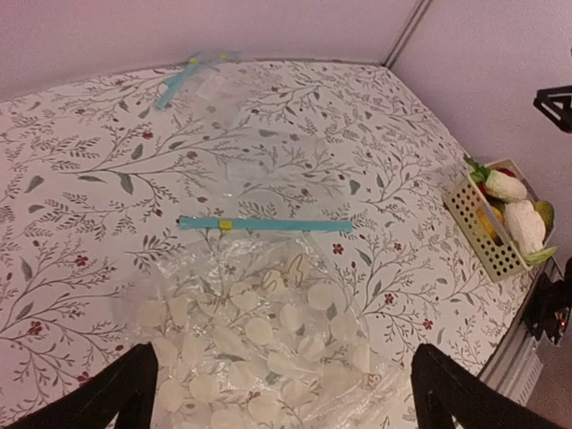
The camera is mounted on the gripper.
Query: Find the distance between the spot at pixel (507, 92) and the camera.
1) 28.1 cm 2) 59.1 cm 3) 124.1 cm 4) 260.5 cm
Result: 2)
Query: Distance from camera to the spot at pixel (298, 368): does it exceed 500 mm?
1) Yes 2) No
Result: 2)
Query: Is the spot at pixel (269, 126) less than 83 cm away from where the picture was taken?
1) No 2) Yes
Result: 2)
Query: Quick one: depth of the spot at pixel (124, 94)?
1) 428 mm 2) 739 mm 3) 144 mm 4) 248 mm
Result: 1)
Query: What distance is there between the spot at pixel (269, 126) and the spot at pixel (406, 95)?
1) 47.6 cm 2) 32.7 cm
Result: 1)
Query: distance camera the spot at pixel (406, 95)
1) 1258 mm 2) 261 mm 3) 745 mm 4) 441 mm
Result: 3)
